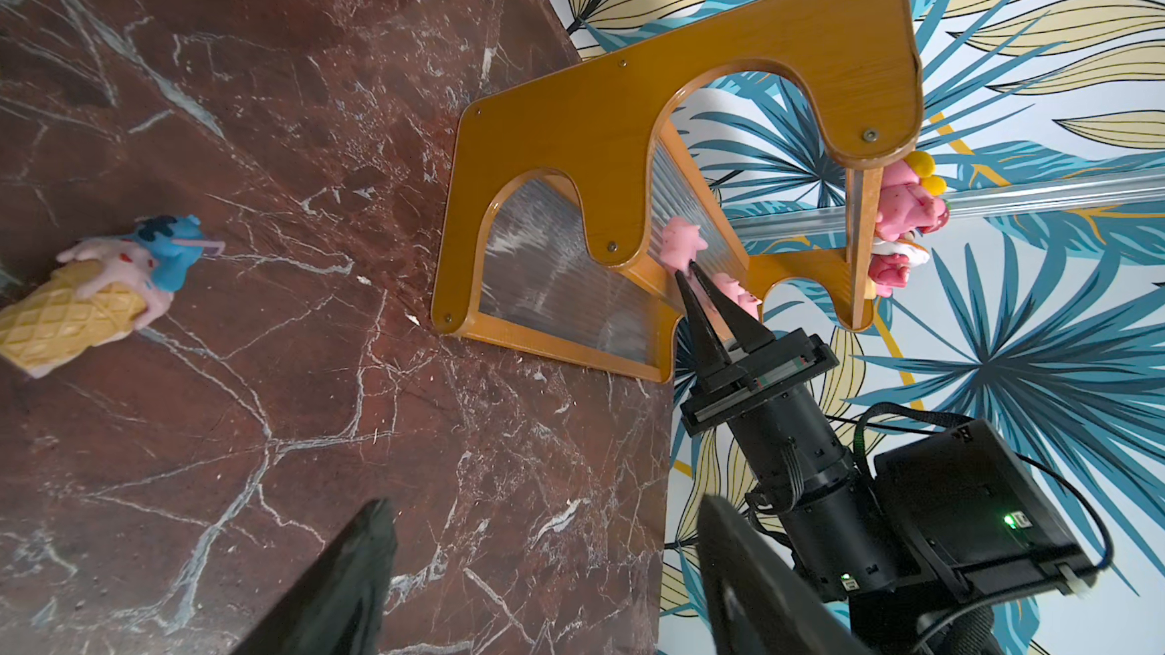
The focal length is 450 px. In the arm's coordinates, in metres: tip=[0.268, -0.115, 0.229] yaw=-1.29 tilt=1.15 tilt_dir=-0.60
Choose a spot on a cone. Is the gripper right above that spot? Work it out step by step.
Cone: pixel (39, 331)
Spot straight below the gripper: (131, 422)
Gap right in the image ≈ -0.038 m
Gap up in the image ≈ 0.038 m
Image right, in the arm's axes = (cos(yaw), sin(yaw)) = (cos(-1.29), sin(-1.29)) = (0.277, -0.961)
Image up, in the arm's axes = (-sin(yaw), cos(yaw)) = (0.961, 0.277)
Move = gap right × image right + gap up × image up = -0.038 × (0.277, -0.961) + 0.038 × (0.961, 0.277) = (0.026, 0.047) m
Target = tip + move = (0.268, -0.115) + (0.026, 0.047) = (0.294, -0.068) m
Distance to move = √(0.026² + 0.047²) = 0.054 m
Lined up (within 0.02 m)? 0.054 ≥ 0.02, so no
